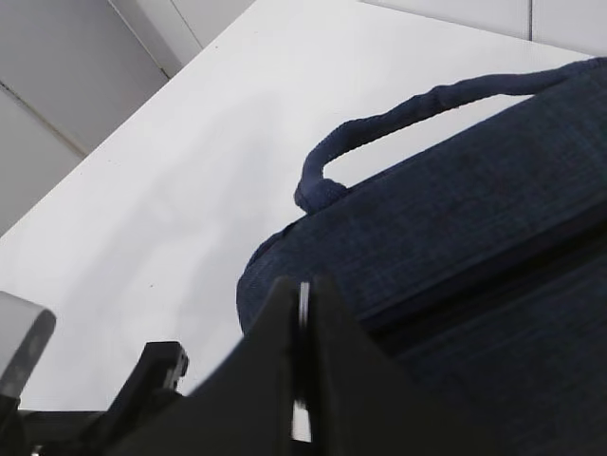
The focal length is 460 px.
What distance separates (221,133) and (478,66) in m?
0.302

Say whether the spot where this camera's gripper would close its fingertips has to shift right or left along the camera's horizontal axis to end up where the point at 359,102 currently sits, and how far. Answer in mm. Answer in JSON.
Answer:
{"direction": "right", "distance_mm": 61}

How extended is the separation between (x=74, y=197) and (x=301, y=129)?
0.330 meters

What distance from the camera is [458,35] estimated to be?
50.7 cm

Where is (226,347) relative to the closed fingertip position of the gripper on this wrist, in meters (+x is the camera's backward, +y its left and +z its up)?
(-0.292, 0.069, -0.095)

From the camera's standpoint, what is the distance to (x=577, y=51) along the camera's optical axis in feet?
1.430

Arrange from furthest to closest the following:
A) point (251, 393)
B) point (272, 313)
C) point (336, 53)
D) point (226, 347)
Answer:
point (336, 53), point (226, 347), point (272, 313), point (251, 393)

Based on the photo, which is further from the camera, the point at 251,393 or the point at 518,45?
the point at 518,45

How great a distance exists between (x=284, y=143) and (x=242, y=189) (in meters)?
0.070

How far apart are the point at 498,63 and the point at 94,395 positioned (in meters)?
0.505

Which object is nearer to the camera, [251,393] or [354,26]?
[251,393]

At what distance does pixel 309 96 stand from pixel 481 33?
0.196 meters

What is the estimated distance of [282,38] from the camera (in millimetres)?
635

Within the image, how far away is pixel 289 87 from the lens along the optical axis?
57.2cm

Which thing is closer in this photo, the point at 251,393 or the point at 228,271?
the point at 251,393

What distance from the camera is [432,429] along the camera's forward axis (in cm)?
6.0

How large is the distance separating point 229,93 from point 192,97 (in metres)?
0.065

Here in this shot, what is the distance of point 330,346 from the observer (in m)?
0.084

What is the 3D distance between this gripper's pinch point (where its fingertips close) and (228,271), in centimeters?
34.7

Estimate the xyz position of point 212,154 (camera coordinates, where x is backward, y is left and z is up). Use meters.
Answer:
(-0.563, 0.113, 0.068)

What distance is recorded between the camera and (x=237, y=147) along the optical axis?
1.810 feet

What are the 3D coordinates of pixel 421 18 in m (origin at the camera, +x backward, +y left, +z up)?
(-0.545, -0.135, 0.223)

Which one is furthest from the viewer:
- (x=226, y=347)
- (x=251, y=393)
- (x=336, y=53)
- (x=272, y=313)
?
(x=336, y=53)

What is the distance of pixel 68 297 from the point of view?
20.76 inches

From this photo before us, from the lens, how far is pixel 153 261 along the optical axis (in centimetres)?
50.5

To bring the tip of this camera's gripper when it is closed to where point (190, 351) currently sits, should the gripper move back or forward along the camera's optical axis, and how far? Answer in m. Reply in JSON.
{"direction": "forward", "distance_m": 0.304}

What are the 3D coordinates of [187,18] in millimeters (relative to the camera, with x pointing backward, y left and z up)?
(-929, 235, 381)
